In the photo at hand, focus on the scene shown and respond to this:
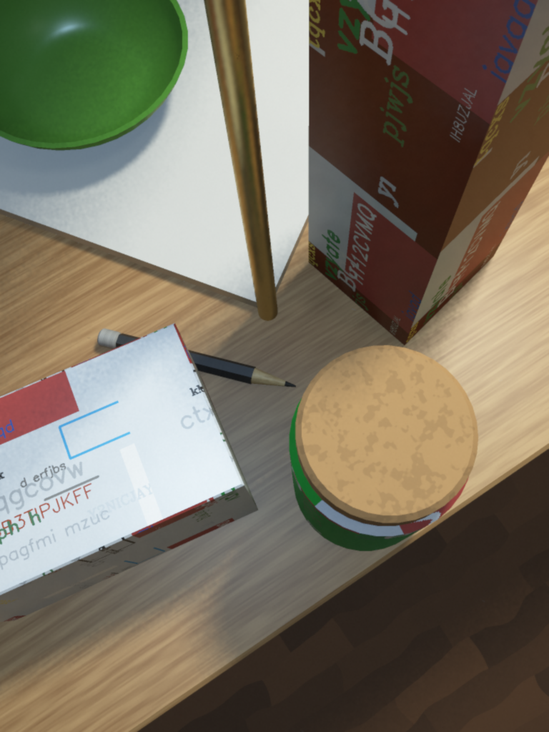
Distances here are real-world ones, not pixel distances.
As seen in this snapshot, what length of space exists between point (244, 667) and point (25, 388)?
77.5 centimetres

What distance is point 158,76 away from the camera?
1.228ft

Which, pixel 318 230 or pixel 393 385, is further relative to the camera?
pixel 318 230

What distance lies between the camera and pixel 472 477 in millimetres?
313

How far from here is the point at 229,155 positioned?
0.367m

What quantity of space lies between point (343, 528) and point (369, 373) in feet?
0.177

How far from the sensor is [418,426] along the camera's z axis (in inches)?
8.48

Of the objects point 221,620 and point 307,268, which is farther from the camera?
point 307,268

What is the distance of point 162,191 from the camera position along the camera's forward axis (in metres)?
0.361

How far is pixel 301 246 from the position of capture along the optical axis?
355 mm

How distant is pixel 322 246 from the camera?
1.059ft

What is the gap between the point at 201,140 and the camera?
371 mm

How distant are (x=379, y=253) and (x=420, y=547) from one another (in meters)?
0.759

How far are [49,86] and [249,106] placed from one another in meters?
0.237

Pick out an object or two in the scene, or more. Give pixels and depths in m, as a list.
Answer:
- jar [380, 446]: 0.214 m

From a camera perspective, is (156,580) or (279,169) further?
(279,169)

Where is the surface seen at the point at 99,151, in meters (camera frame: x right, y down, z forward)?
(-0.095, -0.117, 0.371)

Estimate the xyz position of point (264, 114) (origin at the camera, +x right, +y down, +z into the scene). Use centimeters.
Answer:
(-0.5, -13.9, 37.4)
